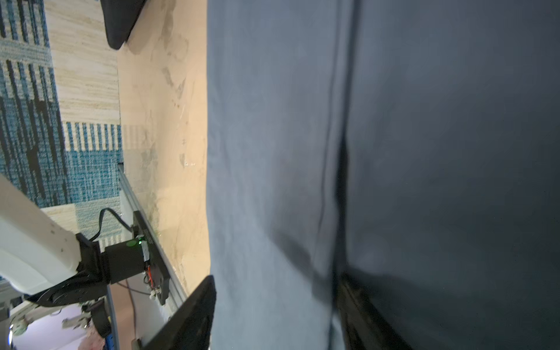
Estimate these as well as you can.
(1) Hey, which is nearer the camera, point (87, 66) or point (53, 306)?
Solution: point (53, 306)
(2) Hey, which is nearer the camera, point (72, 95) or point (117, 285)?
Solution: point (72, 95)
(3) Hey, which is nearer the camera, point (193, 324) or point (96, 213)?
Solution: point (193, 324)
(4) Tell me the distance from the viewpoint to point (142, 19). Give it in cm.
Solution: approx. 27.6 cm
